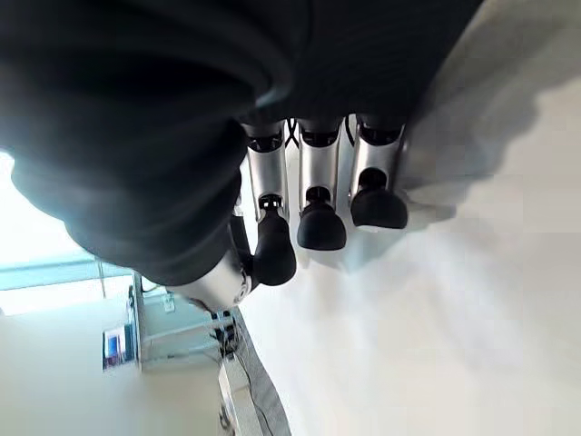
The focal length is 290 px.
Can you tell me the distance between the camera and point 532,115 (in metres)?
0.108

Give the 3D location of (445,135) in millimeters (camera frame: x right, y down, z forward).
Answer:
(81, -46, 139)

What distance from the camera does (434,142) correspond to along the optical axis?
0.474 ft

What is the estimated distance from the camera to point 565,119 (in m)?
0.100

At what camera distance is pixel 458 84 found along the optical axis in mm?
130

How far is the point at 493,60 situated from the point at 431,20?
46 mm

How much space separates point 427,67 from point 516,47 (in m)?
0.036

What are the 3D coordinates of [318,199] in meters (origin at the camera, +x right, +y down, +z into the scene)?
(0.022, -0.017, 0.150)

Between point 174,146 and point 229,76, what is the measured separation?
0.019 m

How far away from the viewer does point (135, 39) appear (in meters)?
0.050

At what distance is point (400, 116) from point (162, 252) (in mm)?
117

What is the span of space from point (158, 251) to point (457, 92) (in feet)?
0.472

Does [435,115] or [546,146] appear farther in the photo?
[435,115]

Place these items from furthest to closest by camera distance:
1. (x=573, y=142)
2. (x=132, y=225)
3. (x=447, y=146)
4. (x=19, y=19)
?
(x=447, y=146) > (x=573, y=142) > (x=132, y=225) > (x=19, y=19)

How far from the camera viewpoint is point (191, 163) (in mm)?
70

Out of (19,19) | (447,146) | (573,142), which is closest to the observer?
(19,19)

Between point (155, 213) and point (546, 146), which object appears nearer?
point (155, 213)

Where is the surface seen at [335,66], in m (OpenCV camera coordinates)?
(0.020, -0.057, 0.099)

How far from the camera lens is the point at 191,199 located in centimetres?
7.4

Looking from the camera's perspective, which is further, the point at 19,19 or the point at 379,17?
the point at 379,17

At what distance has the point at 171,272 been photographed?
0.097 m

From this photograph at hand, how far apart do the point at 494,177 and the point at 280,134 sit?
0.096m

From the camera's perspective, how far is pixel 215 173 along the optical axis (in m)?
0.075
